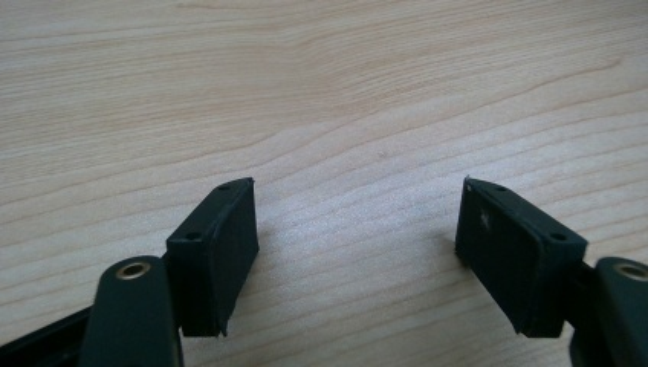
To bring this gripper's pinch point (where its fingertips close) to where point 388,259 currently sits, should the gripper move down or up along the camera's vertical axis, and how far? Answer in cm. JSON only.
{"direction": "down", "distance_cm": 1.8}

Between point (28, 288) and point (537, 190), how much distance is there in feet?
0.58

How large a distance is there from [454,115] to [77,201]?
0.489ft

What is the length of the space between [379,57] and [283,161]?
0.07 meters

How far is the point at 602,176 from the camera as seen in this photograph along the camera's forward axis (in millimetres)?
126

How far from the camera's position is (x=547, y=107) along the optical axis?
0.461 feet

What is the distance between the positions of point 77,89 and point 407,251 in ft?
0.50

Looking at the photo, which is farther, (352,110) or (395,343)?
(352,110)

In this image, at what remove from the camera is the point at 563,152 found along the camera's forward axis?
0.428 feet

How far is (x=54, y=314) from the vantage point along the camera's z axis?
10.1 cm

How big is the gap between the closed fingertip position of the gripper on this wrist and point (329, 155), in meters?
0.03

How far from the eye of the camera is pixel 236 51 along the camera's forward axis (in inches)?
6.10

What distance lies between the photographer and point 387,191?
0.400 feet

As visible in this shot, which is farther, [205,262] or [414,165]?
[414,165]

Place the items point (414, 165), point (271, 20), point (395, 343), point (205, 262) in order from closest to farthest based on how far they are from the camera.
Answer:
point (205, 262), point (395, 343), point (414, 165), point (271, 20)

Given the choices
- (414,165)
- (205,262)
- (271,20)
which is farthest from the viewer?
(271,20)

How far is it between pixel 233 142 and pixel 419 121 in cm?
7.6

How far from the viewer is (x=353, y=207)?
0.390 ft

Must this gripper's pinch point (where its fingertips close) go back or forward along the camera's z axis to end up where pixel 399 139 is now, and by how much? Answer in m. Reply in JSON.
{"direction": "forward", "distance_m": 0.019}

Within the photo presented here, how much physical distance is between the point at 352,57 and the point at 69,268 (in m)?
0.14

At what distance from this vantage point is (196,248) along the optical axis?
0.06 m

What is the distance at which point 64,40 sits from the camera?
158 mm

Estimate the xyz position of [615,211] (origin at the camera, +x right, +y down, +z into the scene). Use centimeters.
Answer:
(10.5, 1.0, 11.9)

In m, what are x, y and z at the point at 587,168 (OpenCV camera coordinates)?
(0.102, -0.006, 0.127)

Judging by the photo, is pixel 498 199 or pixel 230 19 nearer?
pixel 498 199

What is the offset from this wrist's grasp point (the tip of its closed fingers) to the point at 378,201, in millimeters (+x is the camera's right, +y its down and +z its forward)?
(10, -1, 7)

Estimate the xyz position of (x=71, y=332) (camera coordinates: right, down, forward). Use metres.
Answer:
(-0.047, 0.028, 0.061)
